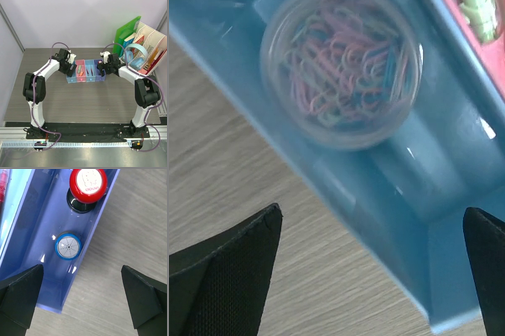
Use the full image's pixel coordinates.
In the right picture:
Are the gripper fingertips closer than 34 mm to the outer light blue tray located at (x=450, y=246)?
No.
